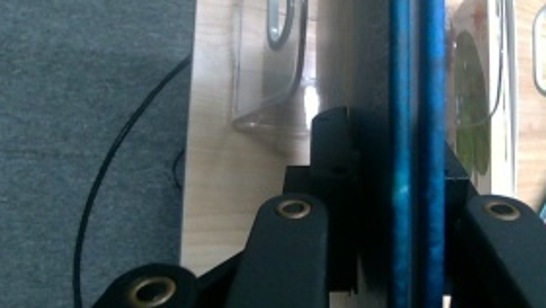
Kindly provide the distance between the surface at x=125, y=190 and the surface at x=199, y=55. Around 66.1 cm.
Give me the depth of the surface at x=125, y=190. The camera is 93.8 cm from the surface at x=125, y=190.
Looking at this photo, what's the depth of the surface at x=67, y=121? I'd say 91.1 cm.
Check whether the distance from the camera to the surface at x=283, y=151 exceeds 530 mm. Nope
